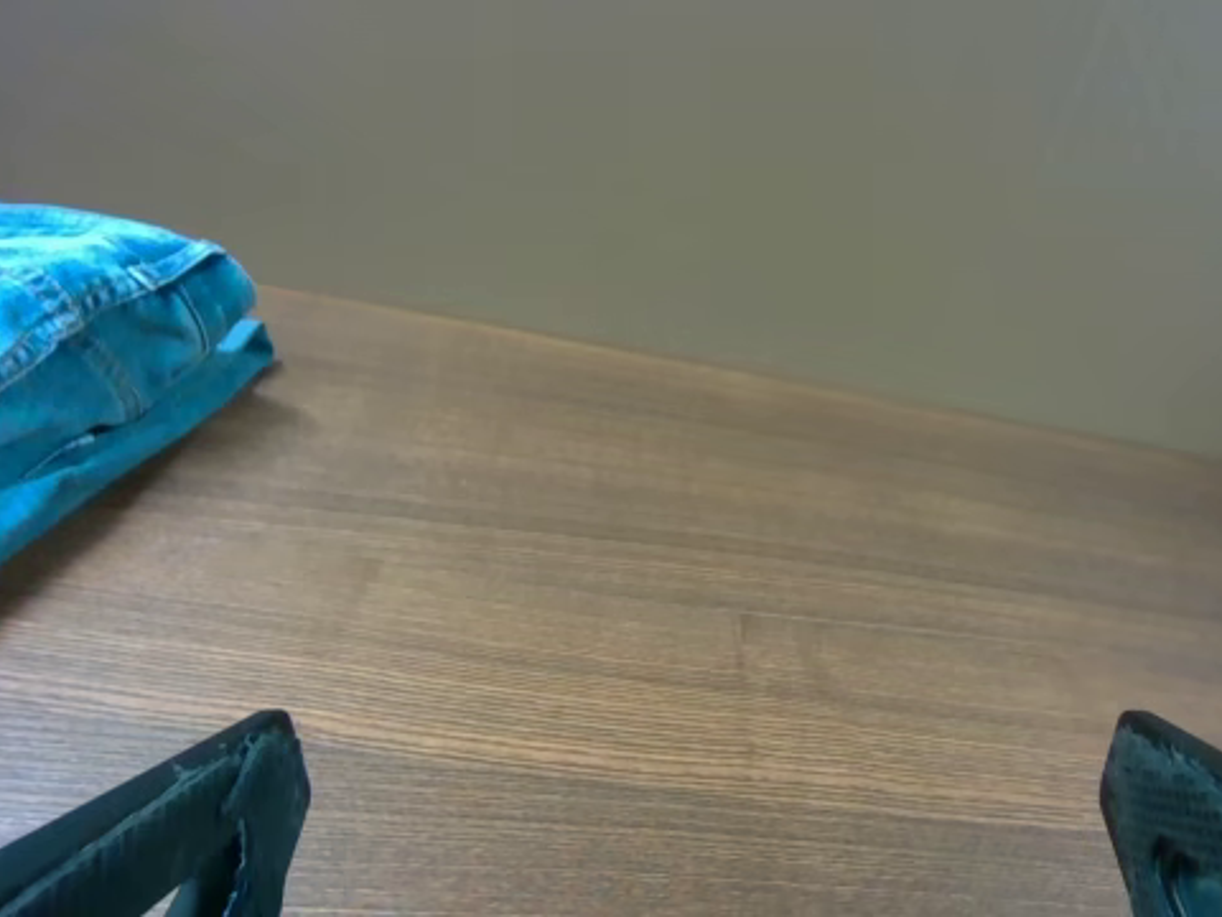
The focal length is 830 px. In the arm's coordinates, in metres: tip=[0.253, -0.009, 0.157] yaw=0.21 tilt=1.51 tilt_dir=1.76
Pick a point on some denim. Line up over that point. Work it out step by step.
Denim: pixel (80, 340)
Spot straight below the gripper: below the image
Offset right in the image ≈ -0.239 m
Offset up in the image ≈ 0.247 m
Image right, in the arm's axes = (cos(yaw), sin(yaw)) = (cos(0.21), sin(0.21)) = (0.978, 0.208)
Image up, in the arm's axes = (-sin(yaw), cos(yaw)) = (-0.208, 0.978)
Move = offset right · image right + offset up · image up = -0.239 · (0.978, 0.208) + 0.247 · (-0.208, 0.978) = (-0.285, 0.192) m
Goal = tip + move = (0.253, -0.009) + (-0.285, 0.192) = (-0.032, 0.183) m
Distance to move = √((-0.285)² + 0.192²) = 0.344 m
Lined up to begin with (within 0.02 m)? 0.344 ≥ 0.02, so no
